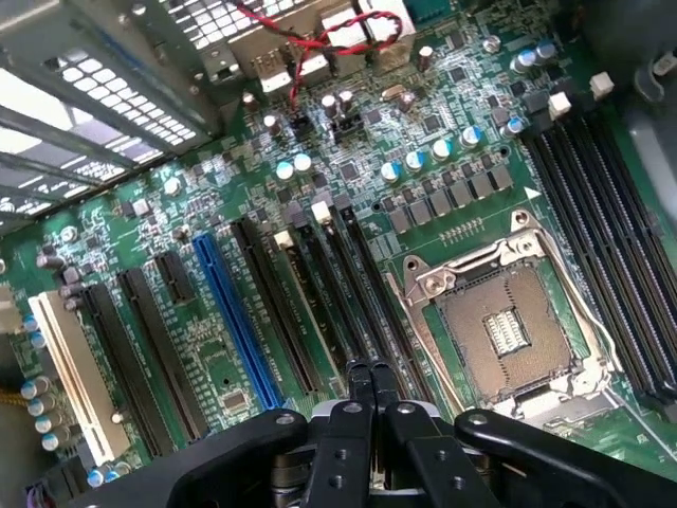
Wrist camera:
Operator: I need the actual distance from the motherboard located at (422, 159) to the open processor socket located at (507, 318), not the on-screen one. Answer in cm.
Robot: 8.5
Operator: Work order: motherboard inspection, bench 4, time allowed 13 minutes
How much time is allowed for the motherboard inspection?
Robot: The work order allows 13 minutes.
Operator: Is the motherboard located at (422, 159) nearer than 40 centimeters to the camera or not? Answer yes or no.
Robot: yes
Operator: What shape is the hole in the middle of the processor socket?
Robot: Roughly square.
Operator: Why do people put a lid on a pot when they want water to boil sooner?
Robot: The lid traps heat and steam, so the water warms up faster.
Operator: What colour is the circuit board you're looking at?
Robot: The circuit board is green.
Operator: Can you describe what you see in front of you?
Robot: I'm looking down at a computer motherboard inside a metal case, with a processor socket, memory slots and a row of expansion slots. There are many small components across the board and some twisted wires near the top. My black gripper is visible at the bottom of the view.
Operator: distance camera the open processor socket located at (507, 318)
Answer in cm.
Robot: 19.8
